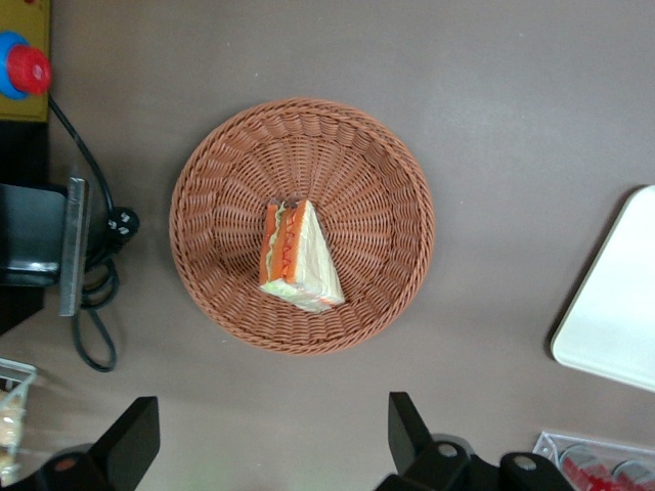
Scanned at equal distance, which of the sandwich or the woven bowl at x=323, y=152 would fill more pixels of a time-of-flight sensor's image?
the woven bowl
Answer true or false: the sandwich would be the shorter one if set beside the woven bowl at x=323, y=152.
true
